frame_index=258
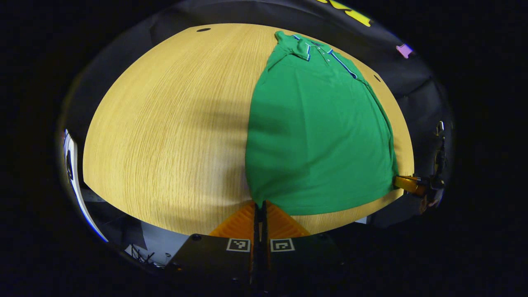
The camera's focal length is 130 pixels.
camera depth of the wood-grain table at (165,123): 0.132 meters
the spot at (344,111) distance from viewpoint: 0.204 meters
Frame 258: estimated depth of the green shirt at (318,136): 0.176 meters
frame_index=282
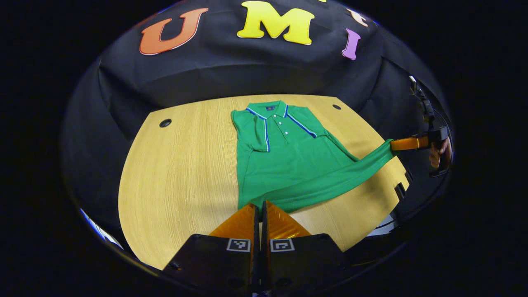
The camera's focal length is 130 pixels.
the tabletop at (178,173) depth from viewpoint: 0.272 meters
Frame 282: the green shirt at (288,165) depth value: 0.322 meters
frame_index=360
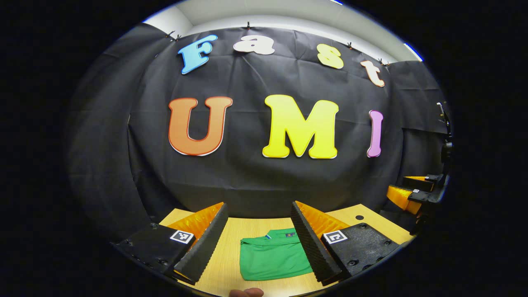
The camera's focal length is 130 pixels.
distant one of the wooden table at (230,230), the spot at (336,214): the spot at (336,214)
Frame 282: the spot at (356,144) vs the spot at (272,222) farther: the spot at (356,144)
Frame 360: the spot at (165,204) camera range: 0.493 meters
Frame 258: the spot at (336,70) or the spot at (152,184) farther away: the spot at (336,70)
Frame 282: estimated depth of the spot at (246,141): 0.364 meters
